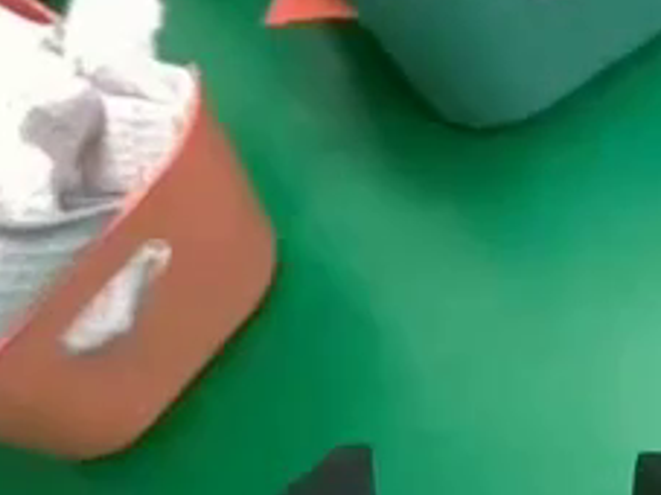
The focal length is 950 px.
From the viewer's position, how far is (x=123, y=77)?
0.441m

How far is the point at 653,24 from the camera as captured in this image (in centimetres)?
45.0

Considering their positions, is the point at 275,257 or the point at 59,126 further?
the point at 275,257

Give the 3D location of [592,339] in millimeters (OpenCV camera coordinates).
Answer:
(112, 39, 393)

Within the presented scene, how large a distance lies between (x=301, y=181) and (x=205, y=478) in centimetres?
16.4

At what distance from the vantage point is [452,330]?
42.2 cm

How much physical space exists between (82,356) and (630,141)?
0.263 meters

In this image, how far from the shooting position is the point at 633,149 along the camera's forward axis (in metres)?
0.436

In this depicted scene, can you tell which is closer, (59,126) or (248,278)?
(59,126)

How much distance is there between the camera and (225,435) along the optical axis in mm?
442

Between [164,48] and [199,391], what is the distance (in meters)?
0.249

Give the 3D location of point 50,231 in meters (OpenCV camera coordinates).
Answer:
(-0.102, -0.005, 0.360)

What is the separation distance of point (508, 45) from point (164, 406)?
0.228 meters

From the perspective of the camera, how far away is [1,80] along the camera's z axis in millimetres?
441

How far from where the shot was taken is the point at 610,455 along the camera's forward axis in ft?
1.190

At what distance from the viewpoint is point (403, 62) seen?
44.9 centimetres

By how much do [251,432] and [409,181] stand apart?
147mm

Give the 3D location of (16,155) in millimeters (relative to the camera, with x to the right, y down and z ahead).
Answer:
(-118, -34, 374)

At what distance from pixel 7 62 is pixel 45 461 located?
0.629 feet

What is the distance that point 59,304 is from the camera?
371 mm
